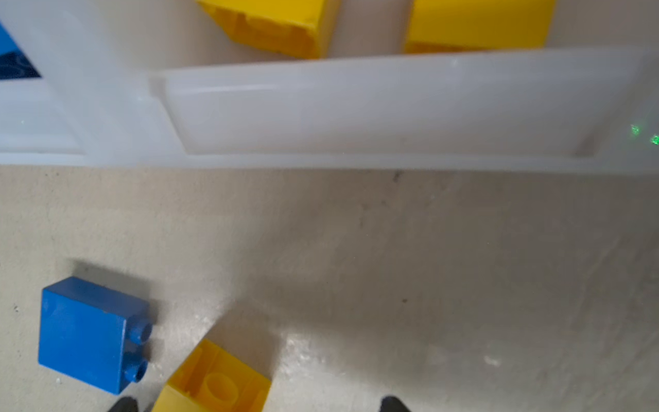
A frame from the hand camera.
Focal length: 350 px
What's the depth to point (7, 288) (cm)? 13.4 cm
Where along the depth axis is point (149, 155), counting from the camera (cm)? 8.5 cm
Can you tell if point (602, 110) is more than 20 cm away from the camera? (Y/N) N
